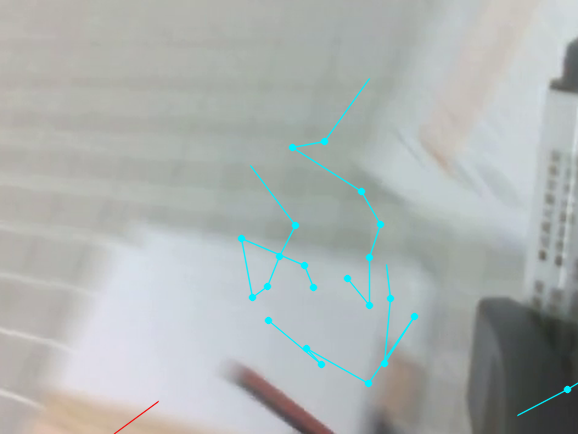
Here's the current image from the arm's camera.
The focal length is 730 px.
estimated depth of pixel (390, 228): 443 mm
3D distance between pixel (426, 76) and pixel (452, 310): 172 mm
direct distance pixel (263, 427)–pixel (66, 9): 502 mm
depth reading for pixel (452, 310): 400 mm
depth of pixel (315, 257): 456 mm
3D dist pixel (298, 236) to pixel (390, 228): 62 mm
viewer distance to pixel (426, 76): 492 mm
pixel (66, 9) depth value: 734 mm
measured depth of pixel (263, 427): 411 mm
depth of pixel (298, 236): 470 mm
